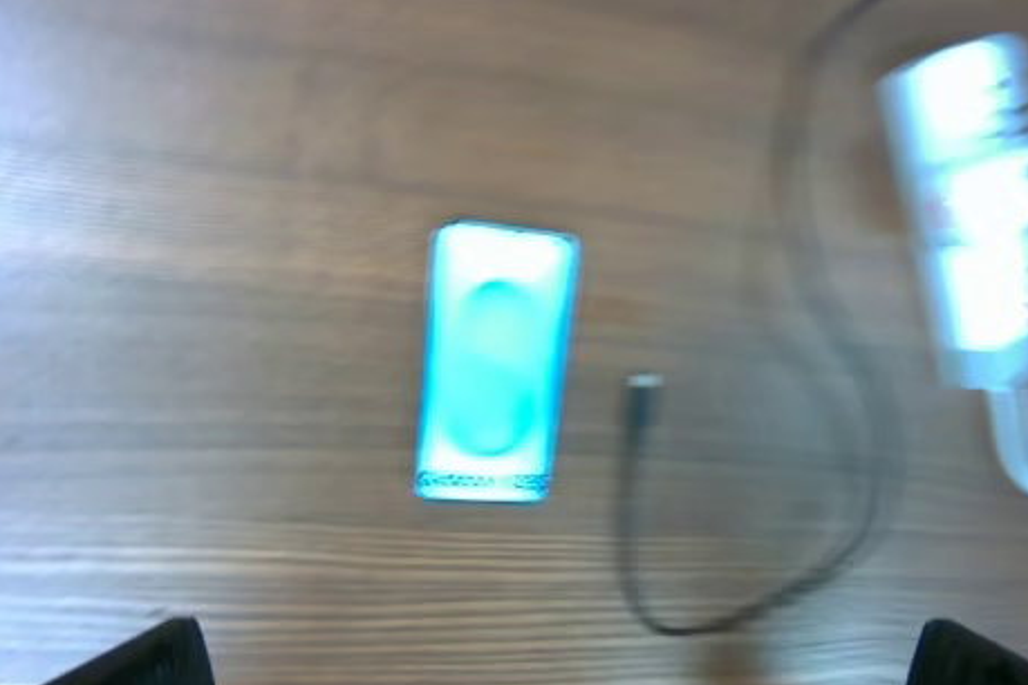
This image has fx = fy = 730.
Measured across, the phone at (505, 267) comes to 75 mm.
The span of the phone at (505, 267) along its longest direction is 147 mm.
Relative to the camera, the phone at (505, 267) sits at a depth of 369 mm.
